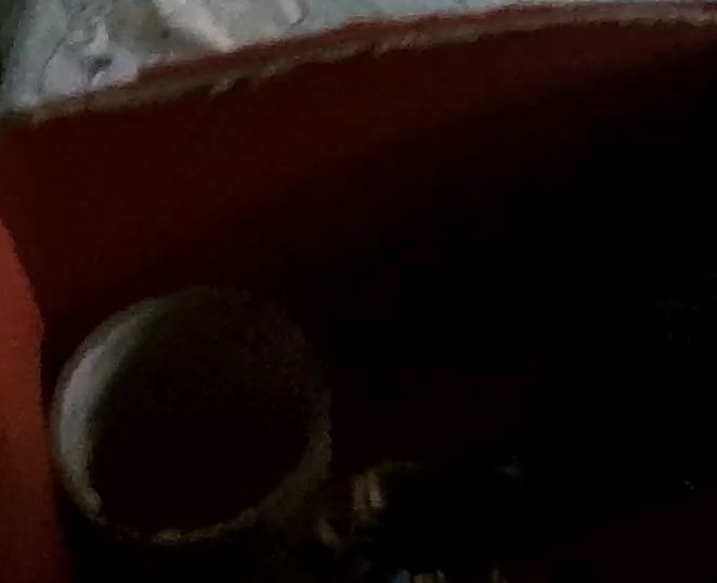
* **farthest of the point at (3, 17) and the point at (168, 86):** point at (3, 17)
* **farthest of the point at (565, 61) and the point at (310, 5):** point at (310, 5)
* **distance camera to the point at (209, 371) (inches):** 10
* **the point at (508, 96) range from camera (inches):** 9
* **range to the point at (459, 72) (inches):** 8
* **distance from the point at (459, 72) to the point at (3, 17) (inches):** 18
* **line length the point at (209, 371) to the point at (168, 86) (inches):** 4
* **distance from the point at (508, 96) to the point at (310, 5) (inches):** 10
